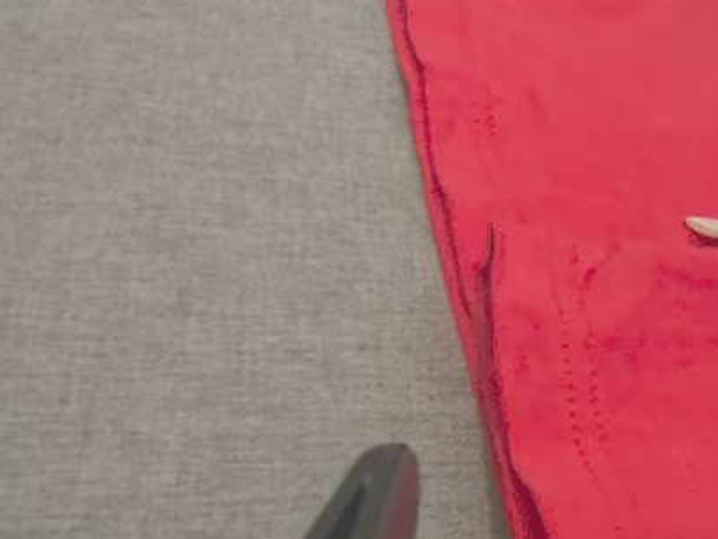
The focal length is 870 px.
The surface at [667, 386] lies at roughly 0.161 m from the camera.
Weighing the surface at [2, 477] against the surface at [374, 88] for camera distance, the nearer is the surface at [2, 477].
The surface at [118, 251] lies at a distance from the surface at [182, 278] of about 0.014 m.
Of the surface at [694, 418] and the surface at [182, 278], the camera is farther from the surface at [182, 278].
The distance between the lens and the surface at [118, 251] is 0.193 m.
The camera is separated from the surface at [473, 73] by 0.231 m.
